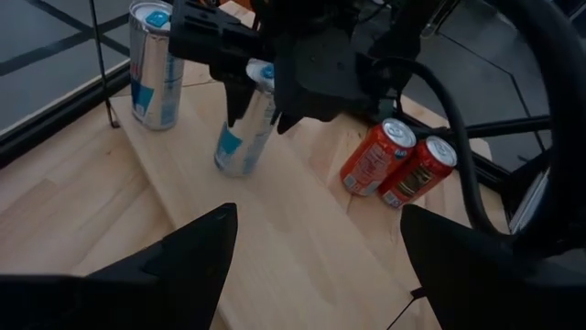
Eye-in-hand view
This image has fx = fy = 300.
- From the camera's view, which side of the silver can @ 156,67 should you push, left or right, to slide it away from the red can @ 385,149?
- right
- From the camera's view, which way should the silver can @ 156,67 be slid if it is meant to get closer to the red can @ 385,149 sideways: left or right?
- right
